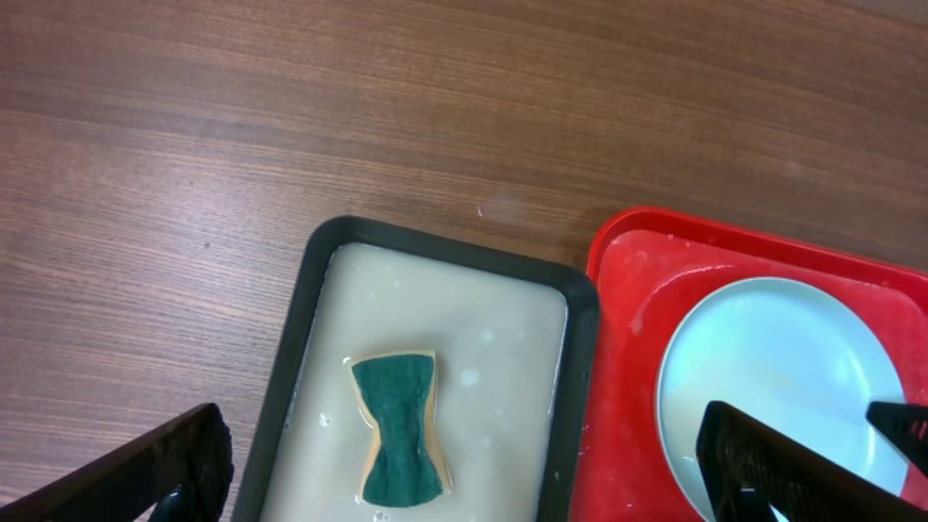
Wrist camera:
In the pointing direction, the distance still to close between the jaws and the sponge located at (x=408, y=477) is 12.3 centimetres.
The plate located at (x=775, y=353) sits 33.8 centimetres from the gripper's fingertips.
The along-axis distance from the fingertips to the red tray located at (x=664, y=254) works out to 24.7 centimetres.
The horizontal offset in the image from the tool tip to the sponge located at (x=408, y=477) is 3.3 centimetres left.
